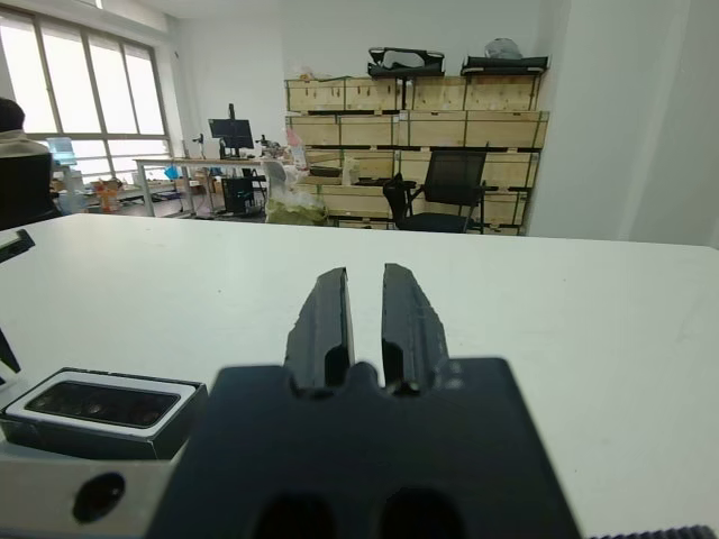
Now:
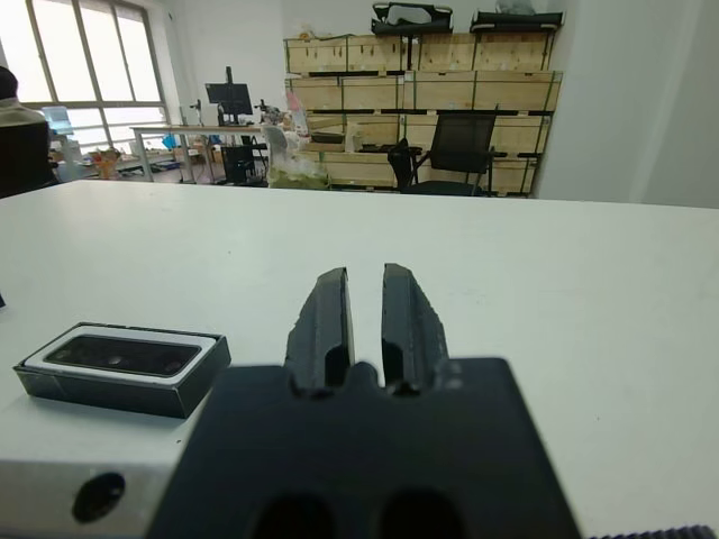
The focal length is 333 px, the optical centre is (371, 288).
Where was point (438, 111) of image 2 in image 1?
[431, 148]
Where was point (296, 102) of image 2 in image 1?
[295, 138]
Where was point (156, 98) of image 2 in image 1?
[160, 131]
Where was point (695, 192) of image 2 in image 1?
[683, 224]
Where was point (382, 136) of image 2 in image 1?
[378, 170]
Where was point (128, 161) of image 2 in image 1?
[130, 190]
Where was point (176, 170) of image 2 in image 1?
[177, 200]
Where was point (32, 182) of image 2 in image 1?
[32, 211]
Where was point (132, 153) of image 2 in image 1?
[133, 183]
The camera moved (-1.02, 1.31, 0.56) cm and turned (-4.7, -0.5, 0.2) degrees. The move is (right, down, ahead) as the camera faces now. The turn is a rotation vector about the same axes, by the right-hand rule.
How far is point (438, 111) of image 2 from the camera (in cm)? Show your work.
Match in image 1: (431, 148)
Lens distortion: small
Corrected for the turn = (431, 148) rotated by (4.7, 0.5, -0.2) degrees = (436, 114)
Parallax in y = 114 − 111 = 3 px, too small to triangulate
Estimated depth ≈ 230.6 cm
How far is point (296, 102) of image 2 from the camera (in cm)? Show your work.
Match in image 1: (295, 138)
Lens distortion: small
Corrected for the turn = (295, 138) rotated by (4.7, 0.5, -0.2) degrees = (294, 104)
Parallax in x = 294 − 296 = -2 px, too small to triangulate
Estimated depth ≈ 258.3 cm
